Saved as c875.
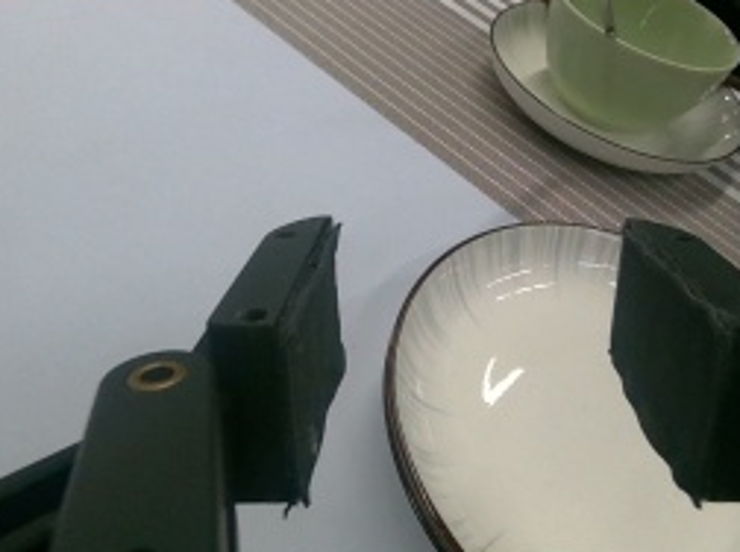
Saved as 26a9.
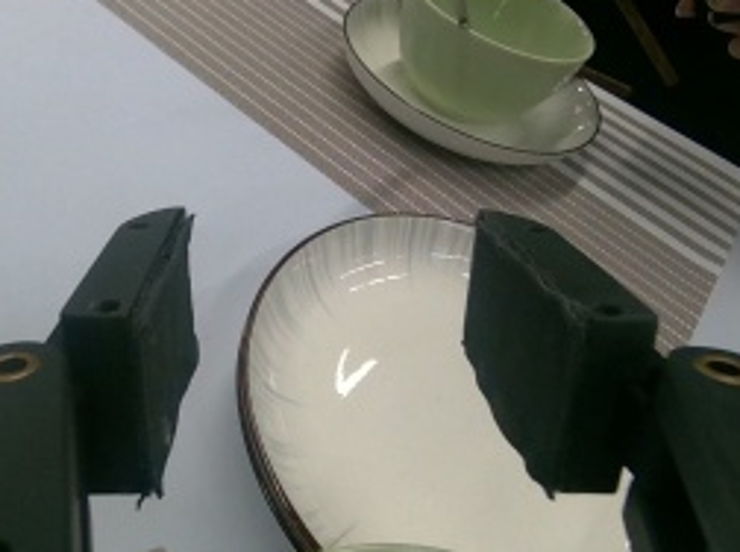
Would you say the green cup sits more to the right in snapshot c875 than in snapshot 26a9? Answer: yes
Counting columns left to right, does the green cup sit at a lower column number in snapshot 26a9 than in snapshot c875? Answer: yes
